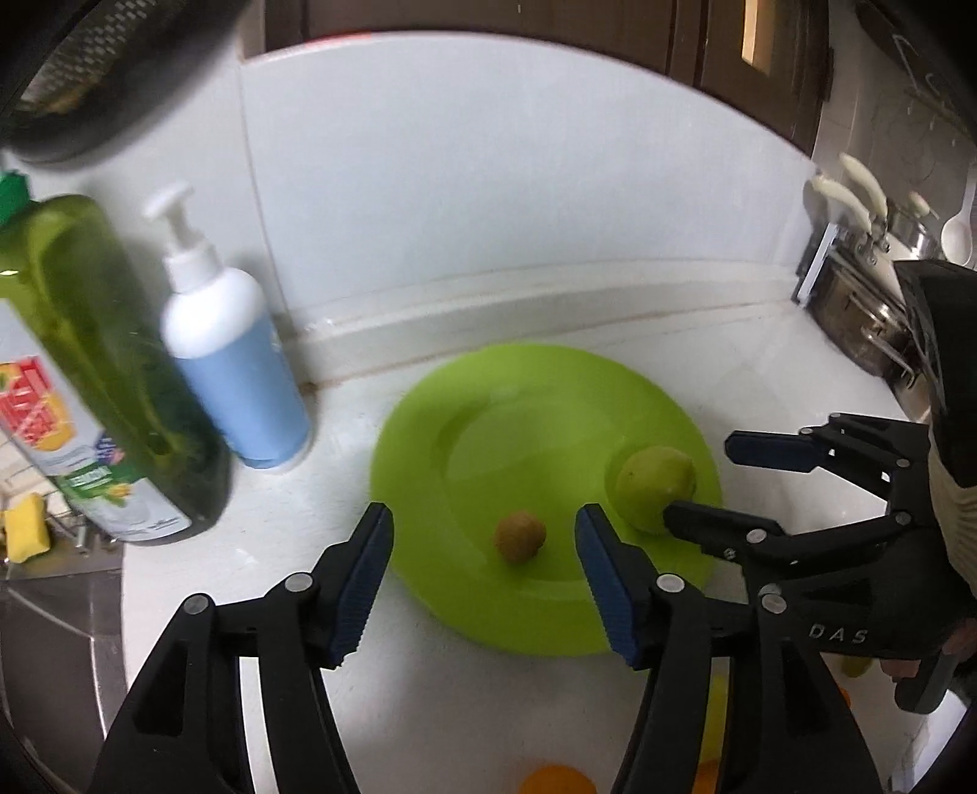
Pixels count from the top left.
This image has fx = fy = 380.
is the small brown round fruit at pixel column 520, row 533 over 40 millimeters wide No
Which is the far one, the lime green plate or the small brown round fruit at pixel column 520, row 533? The lime green plate
Let me know the depth of the small green fruit at pixel column 656, row 475. 181 millimeters
